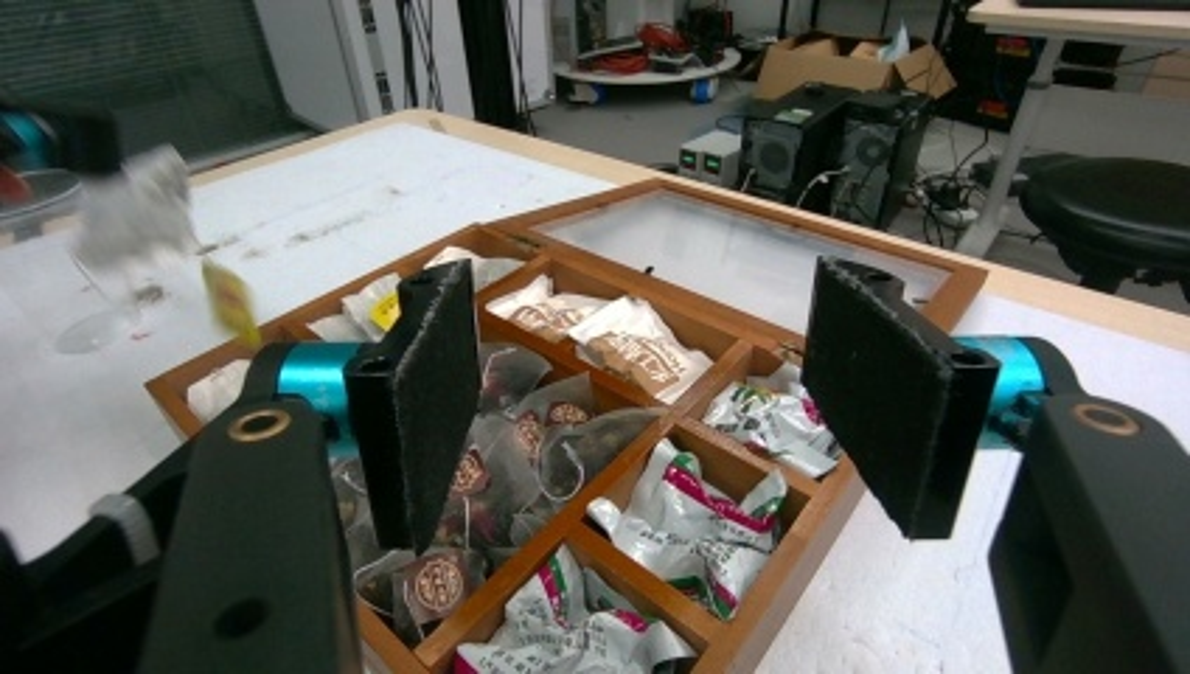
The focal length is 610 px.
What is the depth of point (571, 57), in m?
2.748
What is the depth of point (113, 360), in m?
0.367
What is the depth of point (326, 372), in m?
0.083
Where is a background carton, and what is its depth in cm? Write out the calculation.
Position in the image: (815, 57)
Opposite edges: (764, 66), (943, 63)
Size in the image = sqrt((943 - 764)^2 + (66 - 63)^2) = 179 px
True size: about 65.7 cm
Depth = focal length * true size / size in the image = 610 * 65.7 / 179 = 223.9 cm
